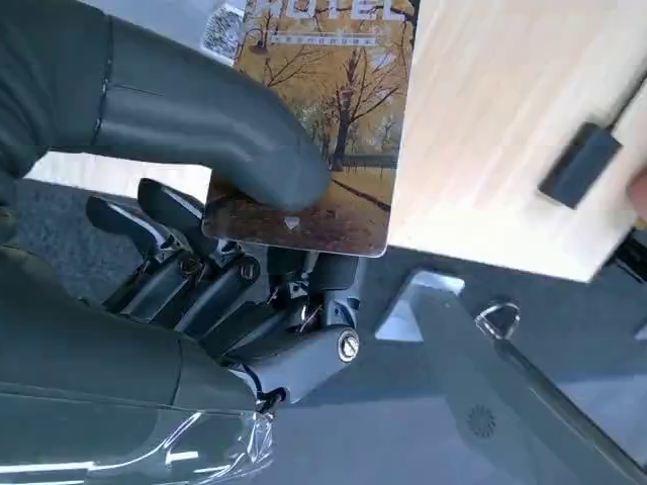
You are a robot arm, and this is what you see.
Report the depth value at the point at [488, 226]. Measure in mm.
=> The camera is 330 mm from the point at [488, 226].
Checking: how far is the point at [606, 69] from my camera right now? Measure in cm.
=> Somewhere near 28.8 cm.
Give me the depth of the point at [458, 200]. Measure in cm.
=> That's 30.2 cm.
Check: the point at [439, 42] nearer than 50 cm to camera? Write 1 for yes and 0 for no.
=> 1
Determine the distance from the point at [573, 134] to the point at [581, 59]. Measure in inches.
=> Looks like 2.2 in.
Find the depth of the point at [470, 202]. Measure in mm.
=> That's 308 mm.
